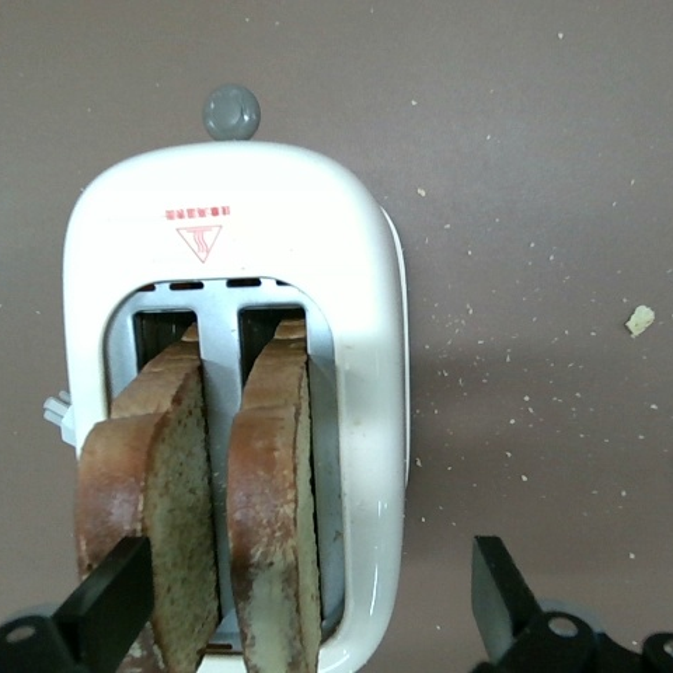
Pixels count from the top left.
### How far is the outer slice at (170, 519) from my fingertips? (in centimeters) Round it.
The outer slice at (170, 519) sits 5 centimeters from the gripper's fingertips.

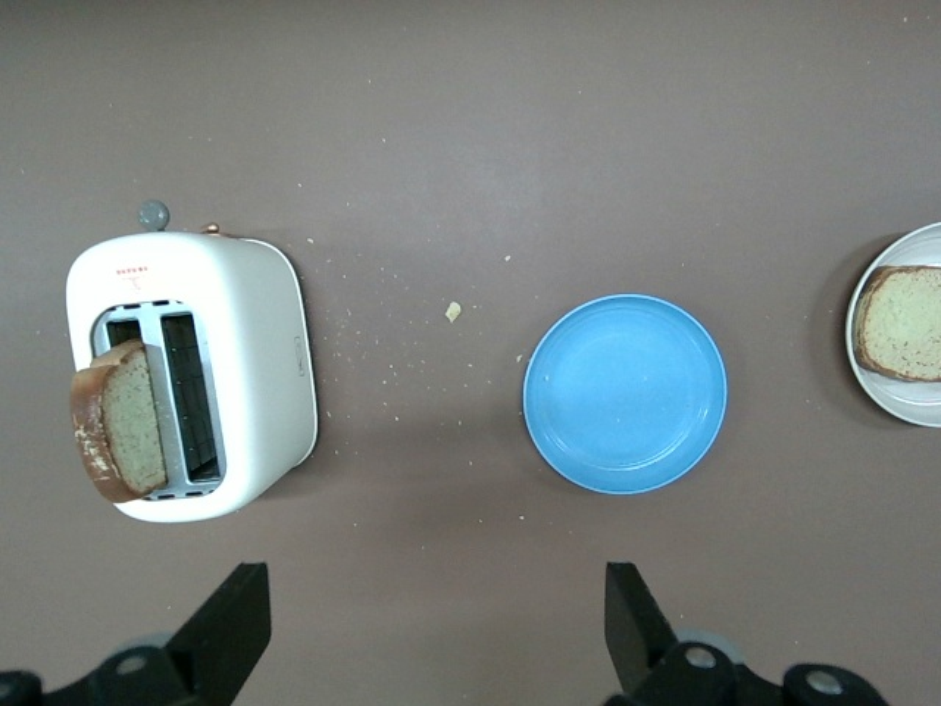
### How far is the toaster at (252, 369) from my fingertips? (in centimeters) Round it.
The toaster at (252, 369) sits 32 centimeters from the gripper's fingertips.

